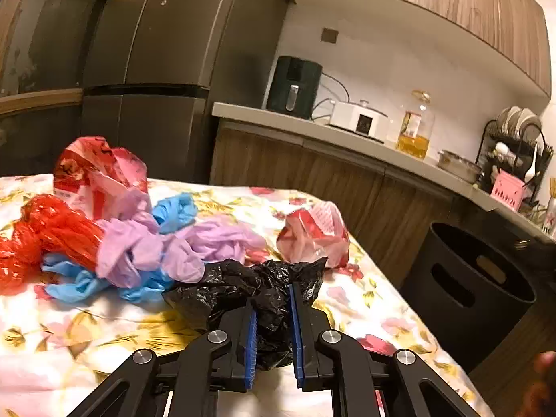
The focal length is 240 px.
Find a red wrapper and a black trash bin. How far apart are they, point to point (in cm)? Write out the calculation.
Red wrapper: at (312, 235), depth ≈ 26.2 cm
Black trash bin: at (467, 293), depth ≈ 21.6 cm
Offset across the image ≈ 20.2 cm
Depth offset = 26.2 − 21.6 = 4.6 cm
Straight-line distance = √(offset across the image² + depth offset²) = √(20.2² + 4.6²) = 20.7 cm
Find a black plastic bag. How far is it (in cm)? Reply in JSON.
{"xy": [225, 287], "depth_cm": 12.6}
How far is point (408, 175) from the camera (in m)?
0.724
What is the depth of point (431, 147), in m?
1.115
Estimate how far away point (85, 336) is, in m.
0.116
